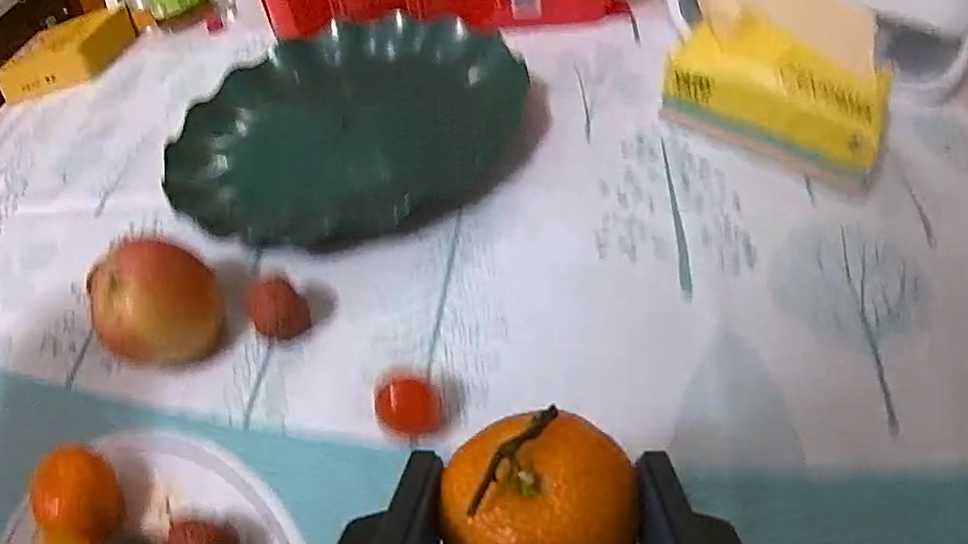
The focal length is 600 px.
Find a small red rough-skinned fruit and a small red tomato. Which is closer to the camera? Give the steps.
Small red rough-skinned fruit: at (277, 307), depth ≈ 25.0 cm
Small red tomato: at (406, 402), depth ≈ 22.2 cm
Depths: 22.2 < 25.0
Answer: small red tomato
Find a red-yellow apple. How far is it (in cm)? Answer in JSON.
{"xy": [153, 299], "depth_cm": 22.4}
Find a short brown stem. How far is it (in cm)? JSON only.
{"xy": [502, 456], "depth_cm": 10.0}
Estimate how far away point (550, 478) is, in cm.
10.1
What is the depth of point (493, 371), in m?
0.26
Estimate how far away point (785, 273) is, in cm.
28.6
